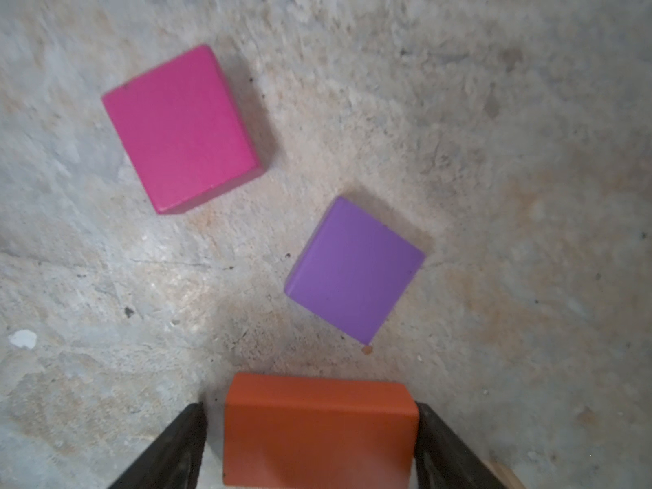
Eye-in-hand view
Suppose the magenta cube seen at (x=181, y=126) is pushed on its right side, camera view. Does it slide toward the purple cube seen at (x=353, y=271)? no
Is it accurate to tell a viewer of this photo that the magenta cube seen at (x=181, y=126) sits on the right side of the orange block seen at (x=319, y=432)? no
